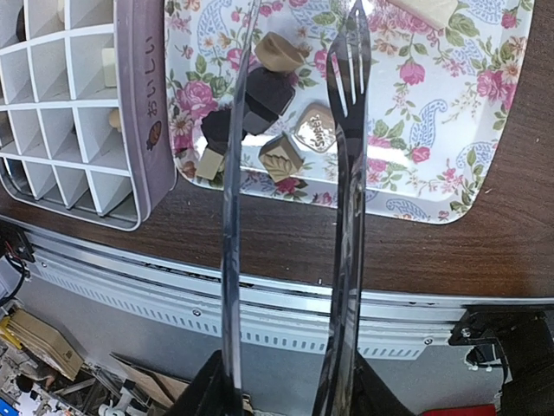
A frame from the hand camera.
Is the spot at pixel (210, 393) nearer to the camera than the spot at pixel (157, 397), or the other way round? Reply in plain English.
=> Looking at the spot at pixel (157, 397) and the spot at pixel (210, 393), what sits nearer the lens is the spot at pixel (210, 393).
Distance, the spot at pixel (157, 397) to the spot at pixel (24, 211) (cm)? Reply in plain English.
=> The direct distance between the spot at pixel (157, 397) and the spot at pixel (24, 211) works out to 55.1 cm.
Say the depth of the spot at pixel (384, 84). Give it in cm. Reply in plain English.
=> The spot at pixel (384, 84) appears at a camera distance of 15.7 cm.
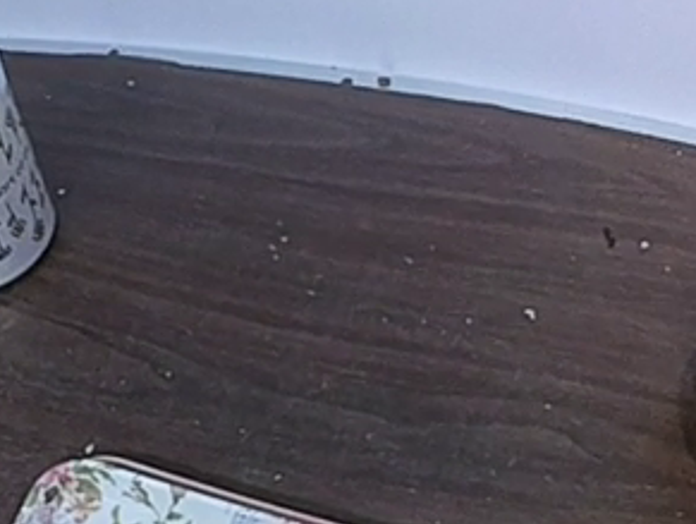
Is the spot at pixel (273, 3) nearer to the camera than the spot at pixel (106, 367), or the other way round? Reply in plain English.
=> Looking at the spot at pixel (106, 367) and the spot at pixel (273, 3), what sits nearer the lens is the spot at pixel (106, 367).
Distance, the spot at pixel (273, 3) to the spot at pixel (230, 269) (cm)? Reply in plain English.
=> The direct distance between the spot at pixel (273, 3) and the spot at pixel (230, 269) works out to 21.0 cm.
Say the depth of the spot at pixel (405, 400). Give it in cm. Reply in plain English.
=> The spot at pixel (405, 400) appears at a camera distance of 37.3 cm.
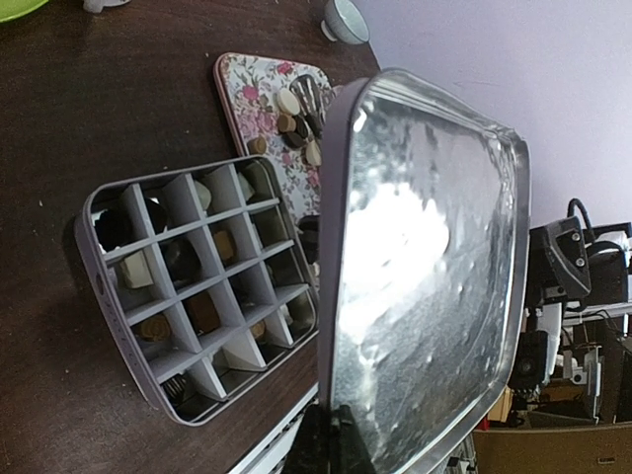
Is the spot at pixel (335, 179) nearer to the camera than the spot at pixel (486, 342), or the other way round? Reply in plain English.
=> Looking at the spot at pixel (486, 342) and the spot at pixel (335, 179), what sits nearer the lens is the spot at pixel (335, 179).
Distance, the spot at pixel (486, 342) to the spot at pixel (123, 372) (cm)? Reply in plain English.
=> The direct distance between the spot at pixel (486, 342) and the spot at pixel (123, 372) works out to 26.8 cm.
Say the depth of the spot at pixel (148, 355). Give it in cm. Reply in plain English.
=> The spot at pixel (148, 355) appears at a camera distance of 23.6 cm.
